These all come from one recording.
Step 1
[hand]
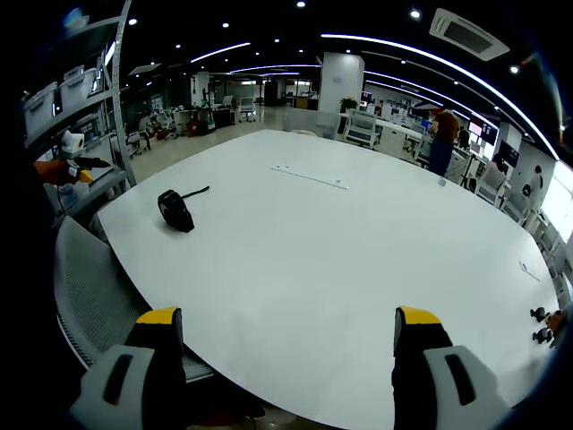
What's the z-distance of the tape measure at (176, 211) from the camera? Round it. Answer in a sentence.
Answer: That's 15 inches.
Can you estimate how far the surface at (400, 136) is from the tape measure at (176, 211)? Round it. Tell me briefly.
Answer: Close to 122 inches.
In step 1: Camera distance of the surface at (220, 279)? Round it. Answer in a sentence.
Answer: That's 12 inches.
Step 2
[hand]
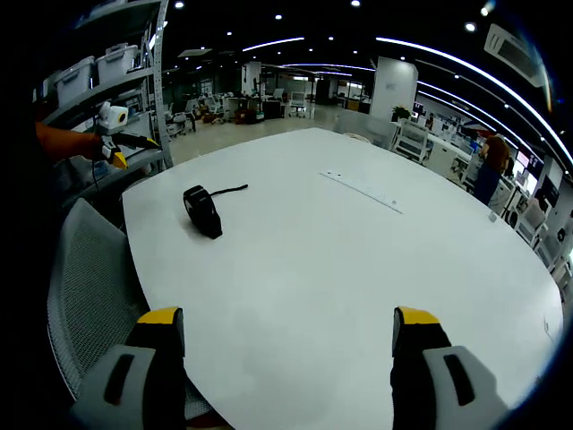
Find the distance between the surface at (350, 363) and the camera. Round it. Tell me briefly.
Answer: Close to 8 inches.
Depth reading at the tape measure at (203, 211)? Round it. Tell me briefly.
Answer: About 13 inches.
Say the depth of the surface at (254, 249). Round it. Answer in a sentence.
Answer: The depth is 14 inches.
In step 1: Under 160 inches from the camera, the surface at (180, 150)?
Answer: yes
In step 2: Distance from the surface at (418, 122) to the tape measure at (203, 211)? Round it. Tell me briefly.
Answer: About 219 inches apart.
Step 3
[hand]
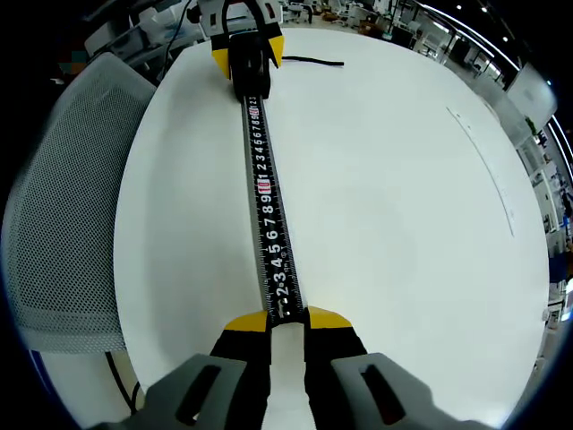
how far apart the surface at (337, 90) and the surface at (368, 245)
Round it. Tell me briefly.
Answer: Best guess: 8 inches.
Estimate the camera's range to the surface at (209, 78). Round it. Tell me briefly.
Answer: Looks like 9 inches.
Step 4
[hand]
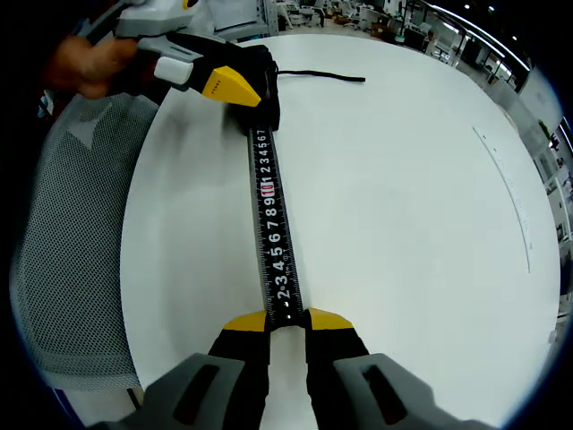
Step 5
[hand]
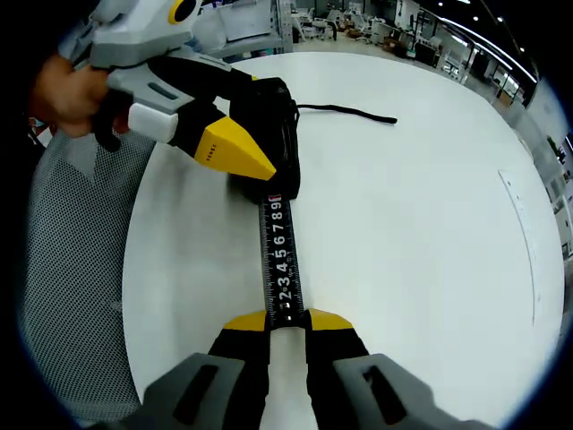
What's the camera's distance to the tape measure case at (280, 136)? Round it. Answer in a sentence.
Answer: The tape measure case at (280, 136) sits about 4 inches away.
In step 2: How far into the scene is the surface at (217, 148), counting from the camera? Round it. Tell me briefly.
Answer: Approximately 109 inches.
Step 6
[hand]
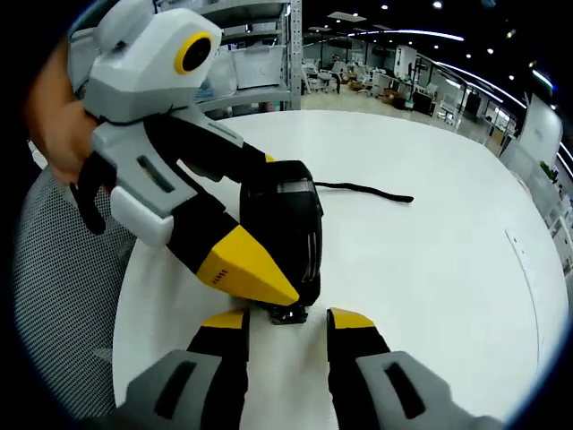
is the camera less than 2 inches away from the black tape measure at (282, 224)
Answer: no
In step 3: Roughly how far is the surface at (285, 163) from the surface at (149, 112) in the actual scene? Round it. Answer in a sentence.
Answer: My estimate is 10 inches.
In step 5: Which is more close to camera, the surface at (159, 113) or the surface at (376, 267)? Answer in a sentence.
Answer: Pretty sure it's the surface at (159, 113).
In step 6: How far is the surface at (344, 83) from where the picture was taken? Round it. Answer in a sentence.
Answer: It's roughly 149 inches from the lens.
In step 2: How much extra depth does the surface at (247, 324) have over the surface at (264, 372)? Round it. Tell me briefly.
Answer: Around 2 inches, I think.
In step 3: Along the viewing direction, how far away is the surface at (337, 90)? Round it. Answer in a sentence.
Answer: I'd estimate 8 inches.
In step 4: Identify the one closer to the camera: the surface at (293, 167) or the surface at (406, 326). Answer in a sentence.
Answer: It looks like the surface at (406, 326) is nearer.
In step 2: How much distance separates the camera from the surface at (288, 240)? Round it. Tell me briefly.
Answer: 14 inches from the camera.
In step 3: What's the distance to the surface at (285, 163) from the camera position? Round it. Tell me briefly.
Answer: Depth: 7 inches.
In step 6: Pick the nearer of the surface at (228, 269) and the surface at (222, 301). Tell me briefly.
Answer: Should be the surface at (228, 269).
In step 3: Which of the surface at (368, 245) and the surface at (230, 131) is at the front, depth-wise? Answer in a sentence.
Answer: The surface at (368, 245) is closer.
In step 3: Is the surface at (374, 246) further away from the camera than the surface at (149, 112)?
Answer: no
